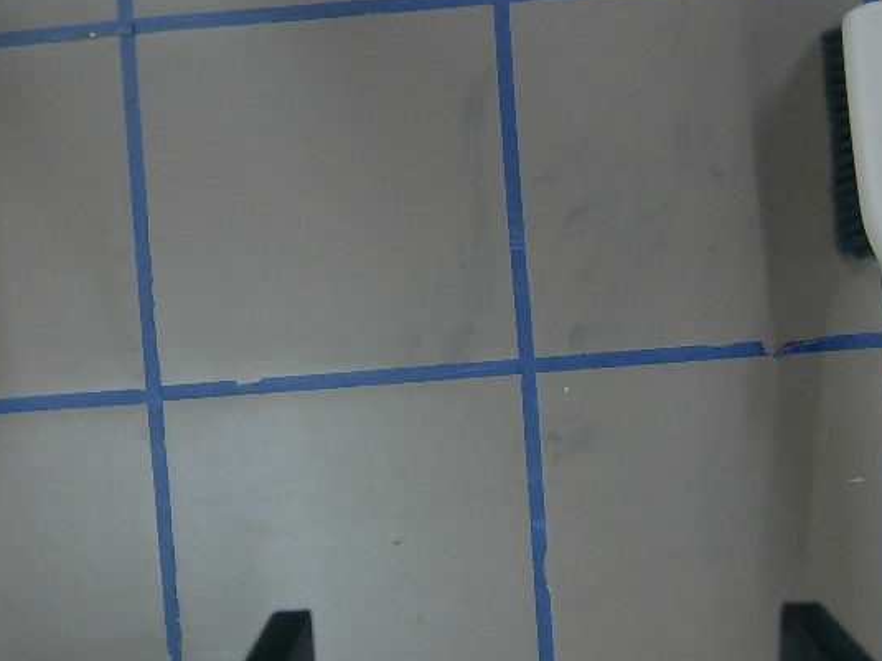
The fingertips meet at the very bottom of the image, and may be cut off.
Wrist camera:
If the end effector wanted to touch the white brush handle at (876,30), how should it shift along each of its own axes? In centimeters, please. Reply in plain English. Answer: 21.5 centimetres to the right, 21.7 centimetres up and 30.4 centimetres forward.
